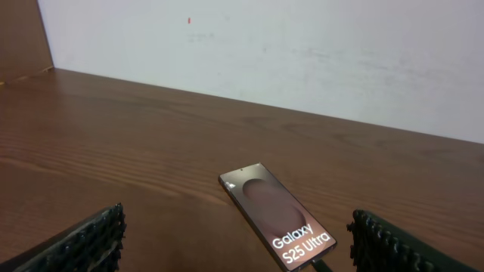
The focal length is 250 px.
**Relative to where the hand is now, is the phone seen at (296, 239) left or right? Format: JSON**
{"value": "right"}

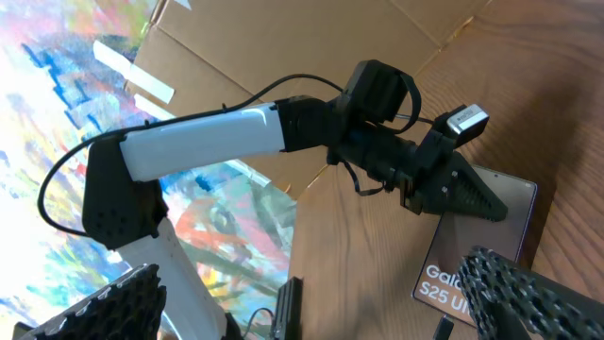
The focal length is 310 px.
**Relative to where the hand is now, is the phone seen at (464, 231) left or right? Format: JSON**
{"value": "right"}

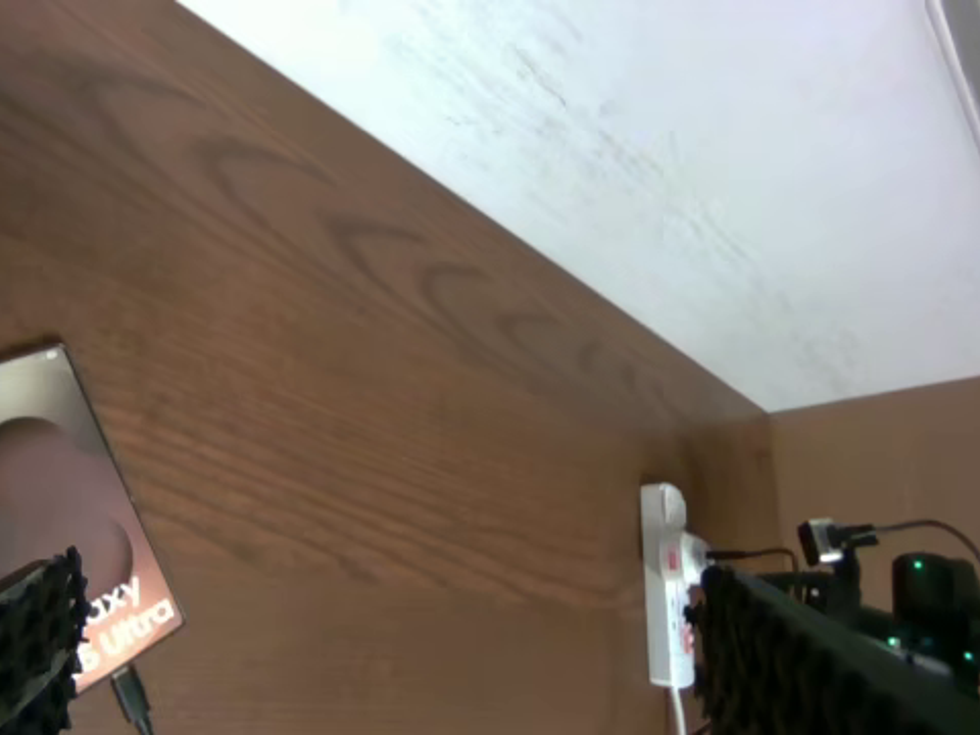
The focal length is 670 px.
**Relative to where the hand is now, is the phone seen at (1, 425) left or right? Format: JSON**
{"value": "left"}

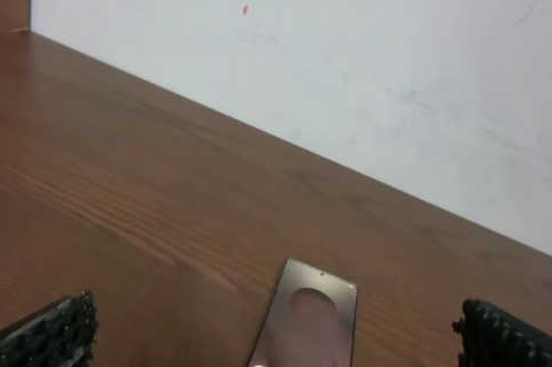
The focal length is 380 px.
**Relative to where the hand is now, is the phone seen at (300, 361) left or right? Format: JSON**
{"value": "right"}

